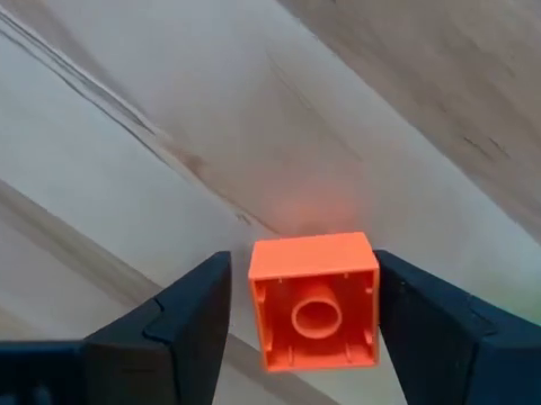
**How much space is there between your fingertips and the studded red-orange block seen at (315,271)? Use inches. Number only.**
0.9

